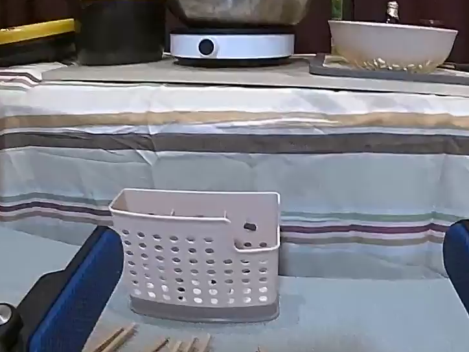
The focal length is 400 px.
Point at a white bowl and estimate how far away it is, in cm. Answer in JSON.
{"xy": [370, 45], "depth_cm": 62.1}
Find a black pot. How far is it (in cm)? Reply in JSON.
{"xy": [122, 28], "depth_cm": 76.6}
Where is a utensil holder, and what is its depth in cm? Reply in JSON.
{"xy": [201, 253], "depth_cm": 40.2}
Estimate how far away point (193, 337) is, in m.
0.399
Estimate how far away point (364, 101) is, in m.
0.590
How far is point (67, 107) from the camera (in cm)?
62.5
